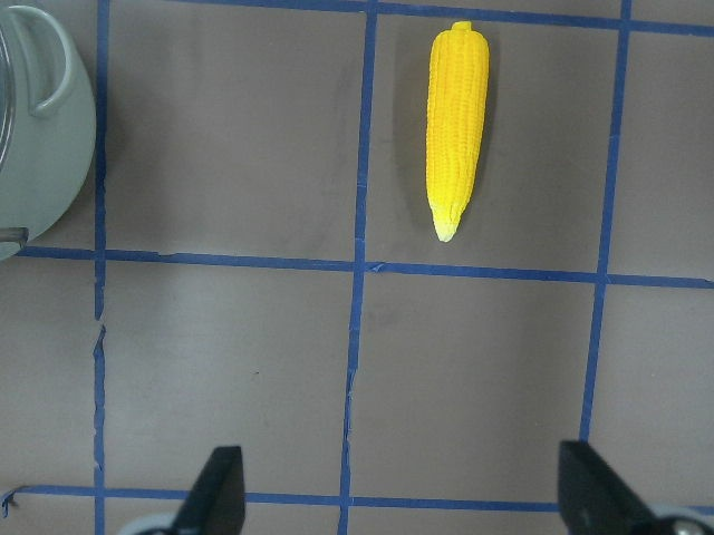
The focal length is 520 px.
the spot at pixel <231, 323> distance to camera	50 cm
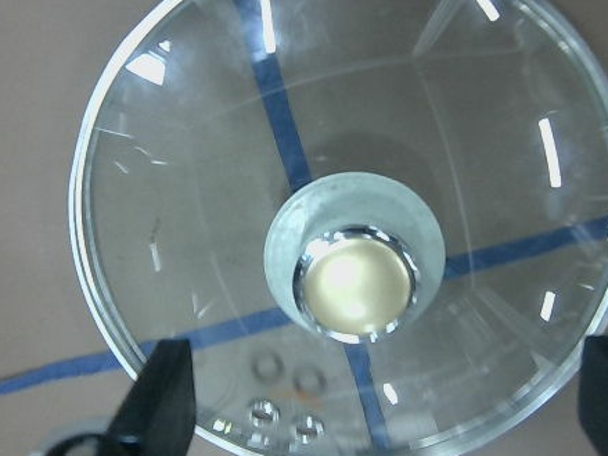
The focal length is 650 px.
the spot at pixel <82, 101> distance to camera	27 cm
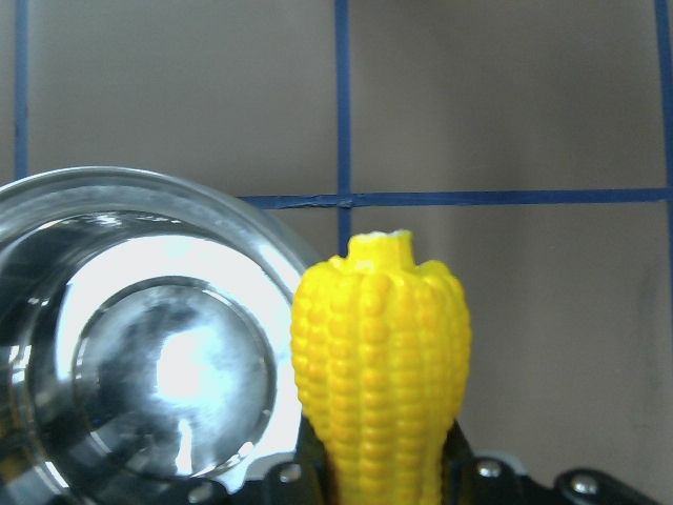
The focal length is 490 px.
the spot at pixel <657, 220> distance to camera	36 cm
